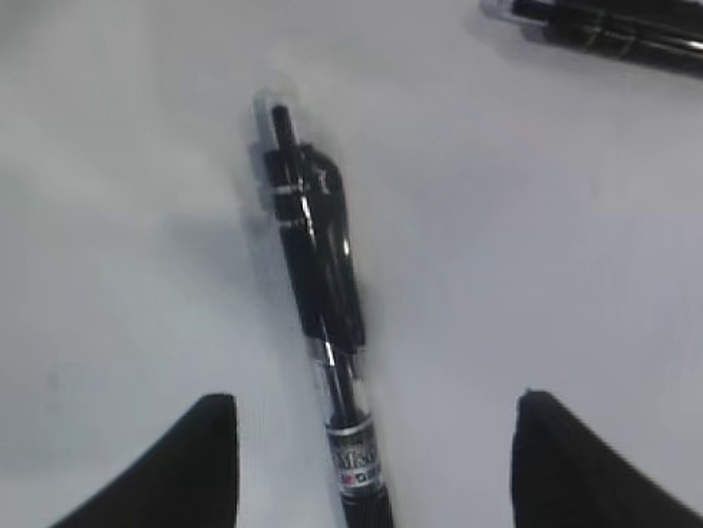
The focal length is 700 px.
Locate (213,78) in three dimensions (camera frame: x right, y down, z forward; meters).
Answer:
(-0.030, -0.040, 0.153)

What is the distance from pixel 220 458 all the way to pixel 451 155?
8.6 centimetres

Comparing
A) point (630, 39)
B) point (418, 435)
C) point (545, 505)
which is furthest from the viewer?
point (418, 435)

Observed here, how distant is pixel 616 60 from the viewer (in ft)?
0.509

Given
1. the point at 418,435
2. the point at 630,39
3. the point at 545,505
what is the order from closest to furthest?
1. the point at 545,505
2. the point at 630,39
3. the point at 418,435

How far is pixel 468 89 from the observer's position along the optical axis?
0.156 metres

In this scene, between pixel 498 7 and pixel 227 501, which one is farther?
pixel 498 7

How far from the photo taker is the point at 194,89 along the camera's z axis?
0.154 m

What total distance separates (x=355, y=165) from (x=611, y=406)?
8.8cm

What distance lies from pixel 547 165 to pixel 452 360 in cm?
5.1

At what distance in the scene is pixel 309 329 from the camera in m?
0.160

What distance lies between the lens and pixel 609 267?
0.167 m

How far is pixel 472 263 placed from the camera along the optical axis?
16.6 centimetres

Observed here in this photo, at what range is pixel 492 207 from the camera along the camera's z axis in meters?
0.163

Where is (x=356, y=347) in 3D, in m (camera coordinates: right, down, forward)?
(0.001, 0.019, 0.163)

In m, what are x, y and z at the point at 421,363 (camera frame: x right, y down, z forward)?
(0.017, 0.024, 0.171)

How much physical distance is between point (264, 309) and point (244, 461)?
1.56 inches

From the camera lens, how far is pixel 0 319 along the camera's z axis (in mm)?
164

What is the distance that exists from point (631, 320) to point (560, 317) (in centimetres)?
1.8

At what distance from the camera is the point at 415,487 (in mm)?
179

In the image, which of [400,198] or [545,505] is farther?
[400,198]

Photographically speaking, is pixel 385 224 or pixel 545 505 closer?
pixel 545 505

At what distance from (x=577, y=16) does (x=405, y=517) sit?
0.412 feet
